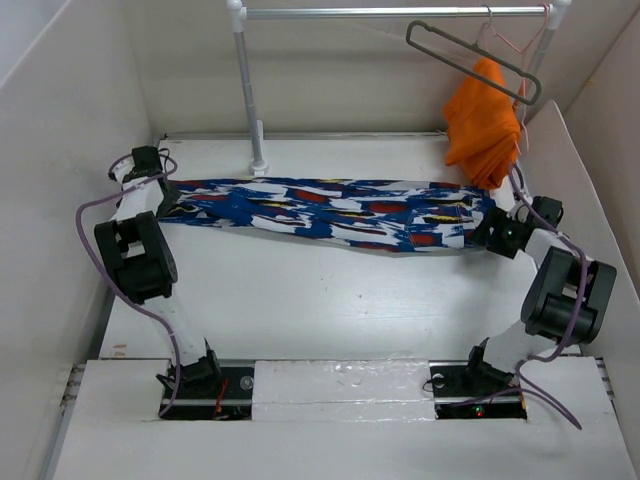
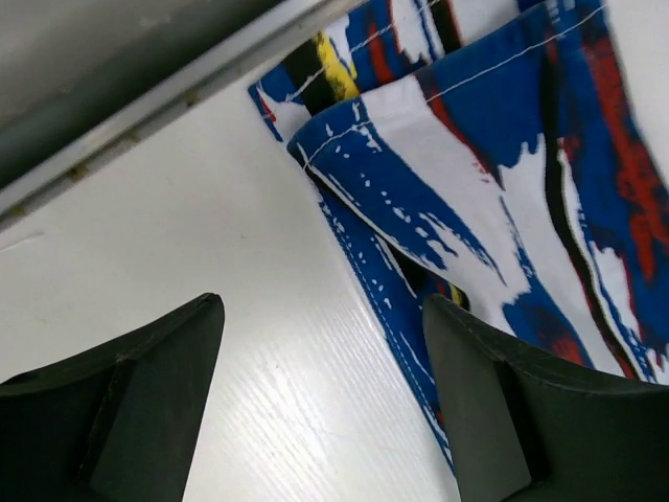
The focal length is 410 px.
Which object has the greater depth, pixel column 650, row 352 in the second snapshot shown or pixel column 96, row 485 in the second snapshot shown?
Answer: The farther one is pixel column 650, row 352 in the second snapshot shown.
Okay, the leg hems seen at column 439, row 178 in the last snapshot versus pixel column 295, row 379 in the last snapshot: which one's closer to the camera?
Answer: I'd say the leg hems seen at column 439, row 178 in the last snapshot.
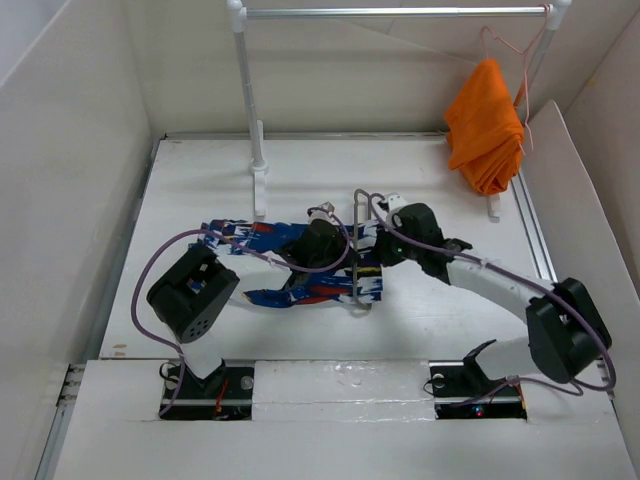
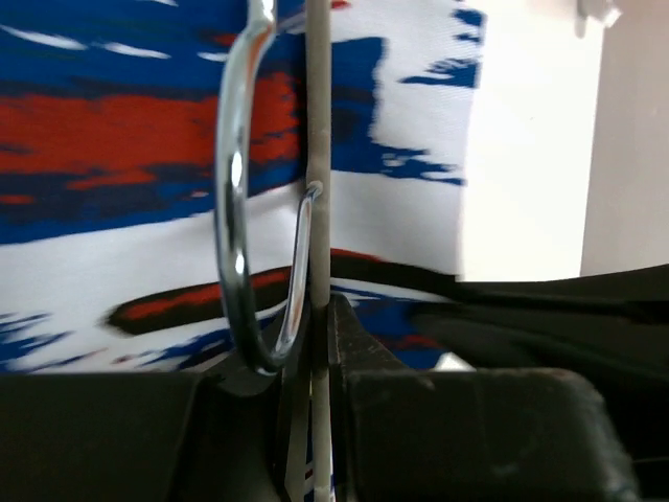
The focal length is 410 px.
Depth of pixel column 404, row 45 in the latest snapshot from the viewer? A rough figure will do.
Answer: Depth: 146 mm.
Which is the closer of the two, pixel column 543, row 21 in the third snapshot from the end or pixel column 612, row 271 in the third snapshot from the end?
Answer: Pixel column 543, row 21 in the third snapshot from the end is in front.
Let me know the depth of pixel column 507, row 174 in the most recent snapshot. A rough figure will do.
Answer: The depth is 343 mm.
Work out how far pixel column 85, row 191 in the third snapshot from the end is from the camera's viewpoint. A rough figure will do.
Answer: 196 mm, roughly.
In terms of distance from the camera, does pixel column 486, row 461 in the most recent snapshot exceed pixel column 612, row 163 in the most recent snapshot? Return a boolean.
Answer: false
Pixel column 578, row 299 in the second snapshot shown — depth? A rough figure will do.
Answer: The depth is 209 mm.
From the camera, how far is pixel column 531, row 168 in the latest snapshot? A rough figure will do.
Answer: I'd estimate 374 mm.
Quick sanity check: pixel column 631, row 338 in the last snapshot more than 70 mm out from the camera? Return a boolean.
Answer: true
